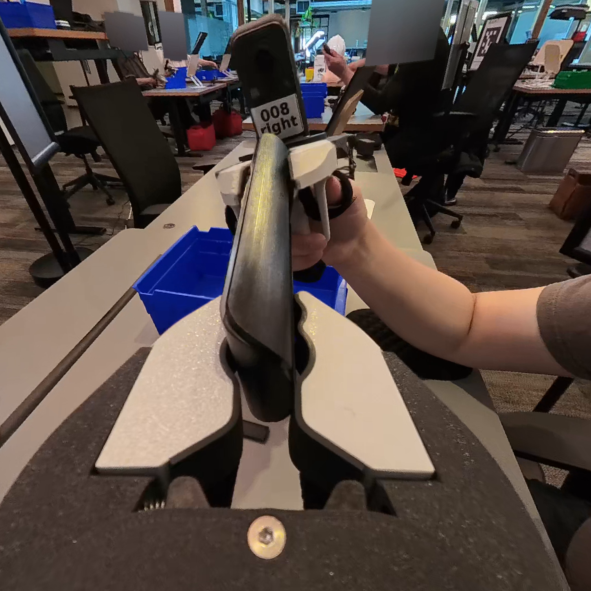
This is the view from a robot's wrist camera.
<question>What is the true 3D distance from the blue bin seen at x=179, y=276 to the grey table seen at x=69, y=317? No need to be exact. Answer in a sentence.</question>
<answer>A straight line from the blue bin seen at x=179, y=276 to the grey table seen at x=69, y=317 would be 20 centimetres long.</answer>
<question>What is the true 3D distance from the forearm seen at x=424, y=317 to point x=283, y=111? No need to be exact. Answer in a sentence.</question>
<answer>A straight line from the forearm seen at x=424, y=317 to point x=283, y=111 would be 26 centimetres long.</answer>
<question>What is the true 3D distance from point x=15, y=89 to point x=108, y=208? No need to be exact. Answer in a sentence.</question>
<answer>A straight line from point x=15, y=89 to point x=108, y=208 would be 224 centimetres long.</answer>
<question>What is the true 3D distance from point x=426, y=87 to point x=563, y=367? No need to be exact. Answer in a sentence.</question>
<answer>A straight line from point x=426, y=87 to point x=563, y=367 would be 191 centimetres long.</answer>
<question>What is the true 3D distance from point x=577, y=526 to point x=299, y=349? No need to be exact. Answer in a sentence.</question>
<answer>A straight line from point x=577, y=526 to point x=299, y=349 would be 56 centimetres long.</answer>
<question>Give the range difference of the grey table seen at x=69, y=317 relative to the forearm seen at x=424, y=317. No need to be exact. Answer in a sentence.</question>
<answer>The depth of the grey table seen at x=69, y=317 exceeds that of the forearm seen at x=424, y=317 by 14 centimetres.</answer>
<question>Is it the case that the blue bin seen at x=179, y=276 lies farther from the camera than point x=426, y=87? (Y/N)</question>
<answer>N</answer>
